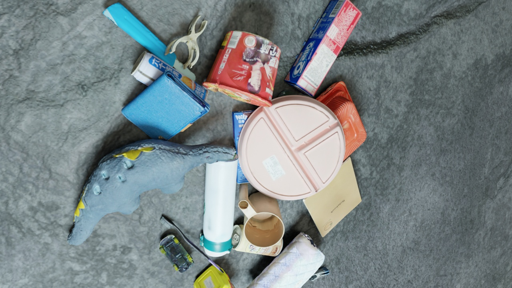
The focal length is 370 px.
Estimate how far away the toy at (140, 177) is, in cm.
67.3
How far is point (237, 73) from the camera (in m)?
0.64
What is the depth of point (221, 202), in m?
0.74
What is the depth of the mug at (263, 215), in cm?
78.8
